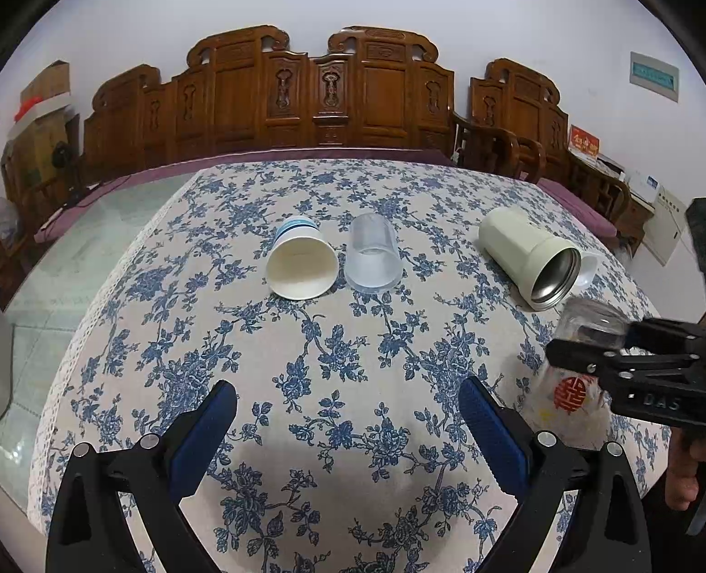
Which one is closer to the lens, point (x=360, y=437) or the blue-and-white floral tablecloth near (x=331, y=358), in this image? point (x=360, y=437)
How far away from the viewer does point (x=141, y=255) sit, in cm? 33.4
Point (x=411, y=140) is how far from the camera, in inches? 47.6
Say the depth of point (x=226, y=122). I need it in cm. 108.6
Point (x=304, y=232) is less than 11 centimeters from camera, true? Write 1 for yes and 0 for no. 0
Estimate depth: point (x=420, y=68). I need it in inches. 40.5
